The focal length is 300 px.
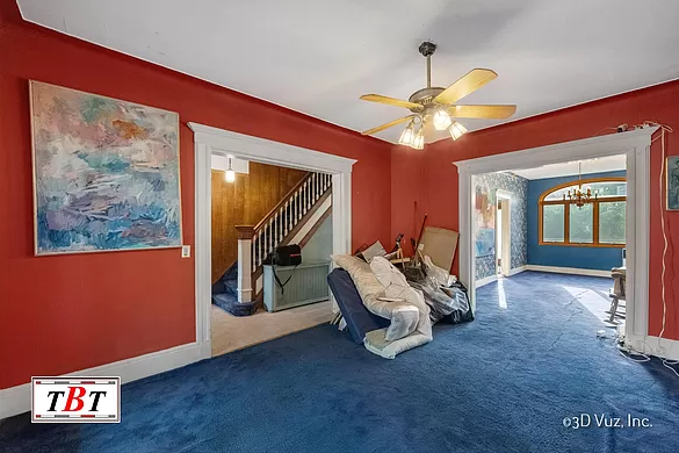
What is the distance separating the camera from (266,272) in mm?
4571

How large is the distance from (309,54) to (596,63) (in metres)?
2.35

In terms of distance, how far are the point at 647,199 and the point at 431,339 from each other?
8.33ft

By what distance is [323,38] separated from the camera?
2143 mm

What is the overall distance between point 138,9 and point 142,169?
112 centimetres

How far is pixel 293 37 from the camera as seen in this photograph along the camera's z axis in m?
2.13

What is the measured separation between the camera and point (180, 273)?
270 cm

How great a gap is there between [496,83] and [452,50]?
31.5 inches

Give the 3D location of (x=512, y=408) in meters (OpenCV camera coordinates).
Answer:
(1.20, 1.26, 2.05)

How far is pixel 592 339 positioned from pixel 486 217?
3.63m

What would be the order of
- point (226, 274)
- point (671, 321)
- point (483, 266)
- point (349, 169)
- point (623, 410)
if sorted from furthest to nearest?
point (483, 266) → point (226, 274) → point (349, 169) → point (671, 321) → point (623, 410)

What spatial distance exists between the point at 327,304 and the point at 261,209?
2463mm

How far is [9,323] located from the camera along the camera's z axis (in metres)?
1.98

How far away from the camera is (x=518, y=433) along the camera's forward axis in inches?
70.5

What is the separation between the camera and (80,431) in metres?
1.84

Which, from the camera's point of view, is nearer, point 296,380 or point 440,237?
point 296,380

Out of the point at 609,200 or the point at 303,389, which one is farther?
the point at 609,200

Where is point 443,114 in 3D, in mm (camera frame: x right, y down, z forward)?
(731, -781, 2076)

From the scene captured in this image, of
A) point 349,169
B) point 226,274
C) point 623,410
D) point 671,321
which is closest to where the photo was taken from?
point 623,410

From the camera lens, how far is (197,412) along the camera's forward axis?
201 cm

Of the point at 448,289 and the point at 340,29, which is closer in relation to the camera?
the point at 340,29

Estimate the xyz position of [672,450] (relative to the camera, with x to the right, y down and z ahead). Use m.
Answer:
(1.88, 1.26, 1.66)

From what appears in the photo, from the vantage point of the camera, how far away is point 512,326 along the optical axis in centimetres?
368
